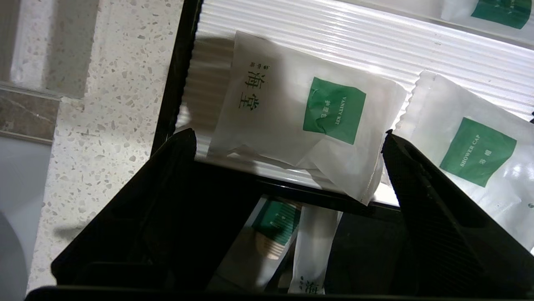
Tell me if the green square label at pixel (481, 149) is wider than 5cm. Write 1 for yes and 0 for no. 0
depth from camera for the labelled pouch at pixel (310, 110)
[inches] About 6.0in.
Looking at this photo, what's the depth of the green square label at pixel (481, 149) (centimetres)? That's 14.9cm.
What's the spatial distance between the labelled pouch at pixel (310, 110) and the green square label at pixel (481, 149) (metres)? I'd say 0.097m.
